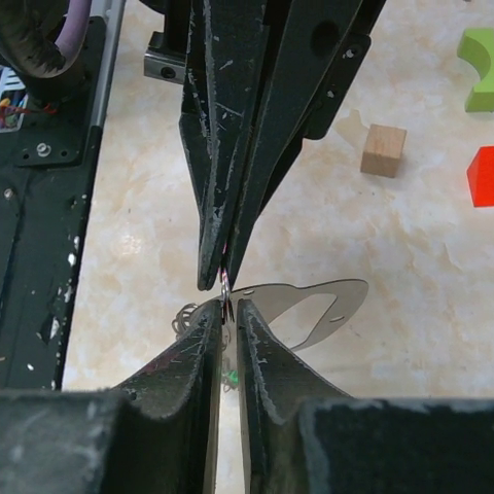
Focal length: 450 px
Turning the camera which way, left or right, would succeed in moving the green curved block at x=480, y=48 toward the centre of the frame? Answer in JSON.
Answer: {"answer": "right"}
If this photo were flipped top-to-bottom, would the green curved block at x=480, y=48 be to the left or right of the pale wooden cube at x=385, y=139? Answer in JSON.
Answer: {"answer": "right"}
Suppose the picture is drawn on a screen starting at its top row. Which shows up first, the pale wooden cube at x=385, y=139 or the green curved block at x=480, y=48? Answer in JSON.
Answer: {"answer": "the green curved block"}
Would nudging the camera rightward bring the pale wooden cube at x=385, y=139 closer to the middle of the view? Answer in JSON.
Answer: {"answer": "yes"}
